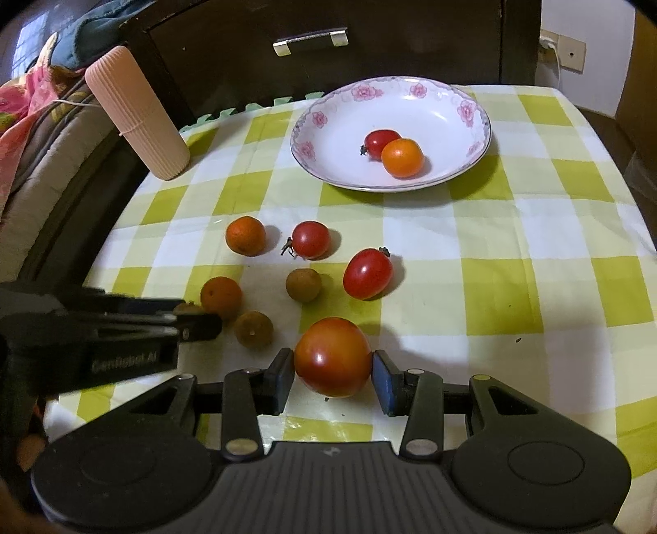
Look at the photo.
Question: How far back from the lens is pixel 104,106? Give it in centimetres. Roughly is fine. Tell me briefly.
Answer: Pixel 104,106 lies at roughly 22 cm from the camera.

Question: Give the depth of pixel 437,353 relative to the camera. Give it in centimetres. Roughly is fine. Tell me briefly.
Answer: Pixel 437,353 is at a depth of 18 cm.

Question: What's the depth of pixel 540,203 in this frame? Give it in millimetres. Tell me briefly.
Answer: Along the camera's viewing axis, pixel 540,203 is 205 mm out.

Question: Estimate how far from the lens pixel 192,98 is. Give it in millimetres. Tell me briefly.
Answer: Looking through the camera, pixel 192,98 is about 378 mm away.

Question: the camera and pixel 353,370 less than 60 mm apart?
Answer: no

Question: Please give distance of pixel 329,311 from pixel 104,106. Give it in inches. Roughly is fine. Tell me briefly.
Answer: As the crow flies, pixel 329,311 to pixel 104,106 is 13 in.

